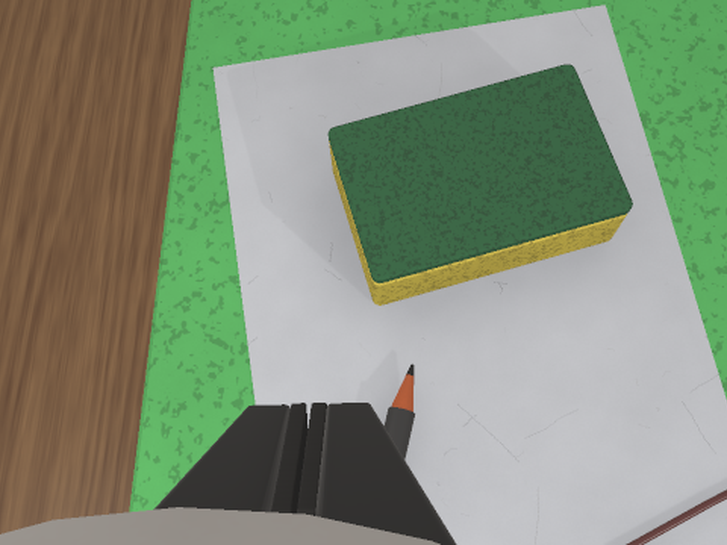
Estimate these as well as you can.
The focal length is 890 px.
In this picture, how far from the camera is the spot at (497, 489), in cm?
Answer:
37.3 centimeters
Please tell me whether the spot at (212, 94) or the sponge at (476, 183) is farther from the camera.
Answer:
the spot at (212, 94)
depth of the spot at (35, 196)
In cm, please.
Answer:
109.6 centimeters
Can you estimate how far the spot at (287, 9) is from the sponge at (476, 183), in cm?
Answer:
15.2 centimeters
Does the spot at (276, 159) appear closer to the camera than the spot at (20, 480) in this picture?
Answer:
yes
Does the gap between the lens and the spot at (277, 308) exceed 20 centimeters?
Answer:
yes
